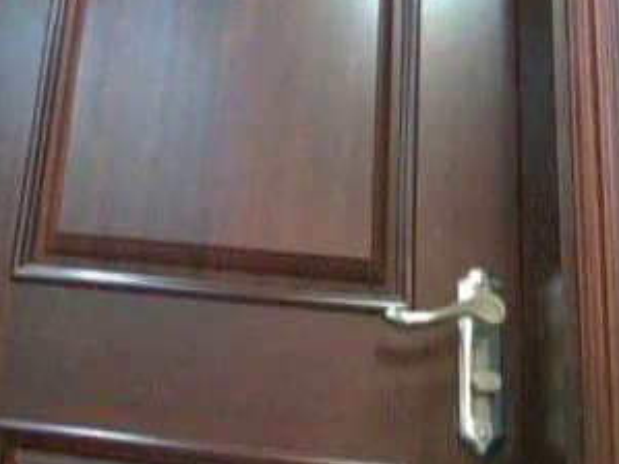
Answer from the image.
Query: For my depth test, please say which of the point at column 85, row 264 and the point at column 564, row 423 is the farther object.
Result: point at column 85, row 264
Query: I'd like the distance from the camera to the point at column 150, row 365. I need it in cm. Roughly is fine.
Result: 71
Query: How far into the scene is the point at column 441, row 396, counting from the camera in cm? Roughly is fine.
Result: 72
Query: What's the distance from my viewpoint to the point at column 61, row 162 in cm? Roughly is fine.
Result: 77
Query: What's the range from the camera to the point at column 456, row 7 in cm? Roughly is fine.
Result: 85
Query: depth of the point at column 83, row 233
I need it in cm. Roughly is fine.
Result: 75
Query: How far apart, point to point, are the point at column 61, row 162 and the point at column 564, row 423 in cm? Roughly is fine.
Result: 57
